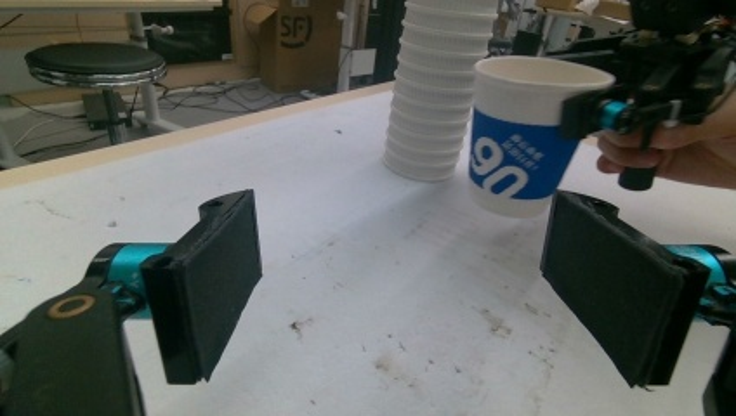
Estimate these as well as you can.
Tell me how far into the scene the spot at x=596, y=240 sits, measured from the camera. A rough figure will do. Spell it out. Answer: eighty-three millimetres
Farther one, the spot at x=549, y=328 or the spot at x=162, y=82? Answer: the spot at x=162, y=82
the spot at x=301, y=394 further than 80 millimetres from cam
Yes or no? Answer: yes
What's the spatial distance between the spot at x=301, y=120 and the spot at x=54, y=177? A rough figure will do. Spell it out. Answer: two hundred fifty-one millimetres
